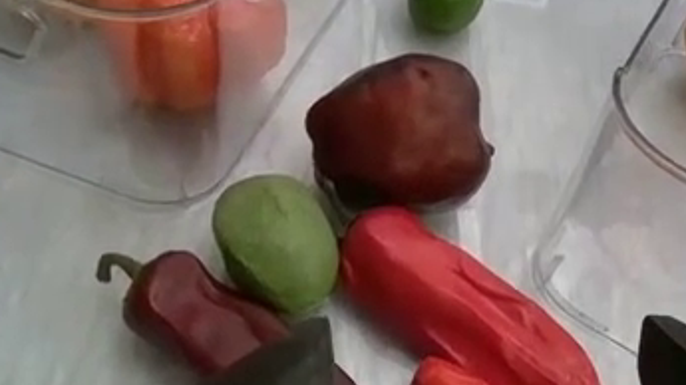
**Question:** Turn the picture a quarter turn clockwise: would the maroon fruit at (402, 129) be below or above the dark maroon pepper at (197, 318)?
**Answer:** below

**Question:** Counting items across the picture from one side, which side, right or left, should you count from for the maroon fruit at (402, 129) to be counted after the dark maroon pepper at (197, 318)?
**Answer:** left

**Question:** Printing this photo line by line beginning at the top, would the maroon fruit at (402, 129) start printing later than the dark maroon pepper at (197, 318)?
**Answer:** no

